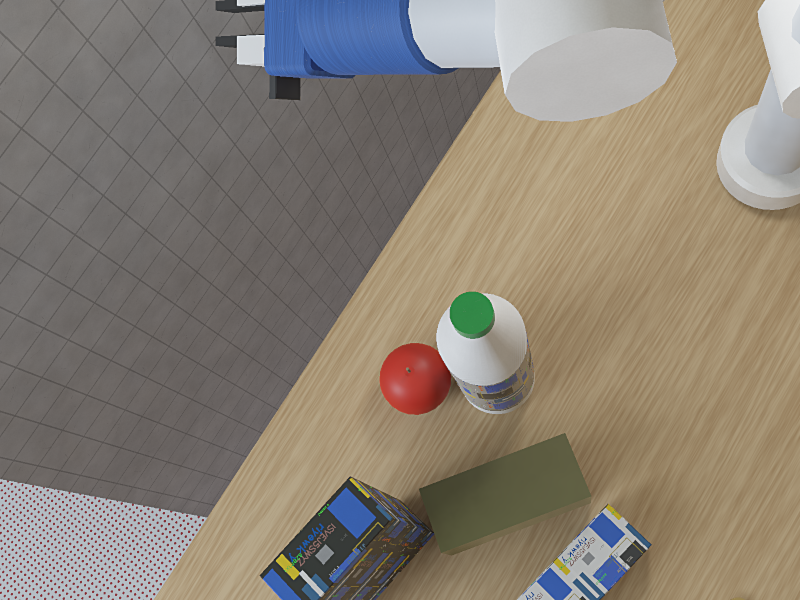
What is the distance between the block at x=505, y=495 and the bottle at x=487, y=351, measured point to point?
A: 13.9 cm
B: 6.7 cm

A: 13.9 cm

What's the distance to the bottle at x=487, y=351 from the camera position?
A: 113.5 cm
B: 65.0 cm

B: 65.0 cm

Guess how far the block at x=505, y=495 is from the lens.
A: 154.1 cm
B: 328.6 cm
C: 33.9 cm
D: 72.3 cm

D: 72.3 cm

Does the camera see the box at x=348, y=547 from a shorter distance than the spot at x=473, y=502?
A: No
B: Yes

B: Yes

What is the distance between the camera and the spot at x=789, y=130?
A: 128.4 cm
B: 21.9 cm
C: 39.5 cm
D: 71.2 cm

D: 71.2 cm

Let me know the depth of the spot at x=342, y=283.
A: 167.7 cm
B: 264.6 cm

A: 167.7 cm

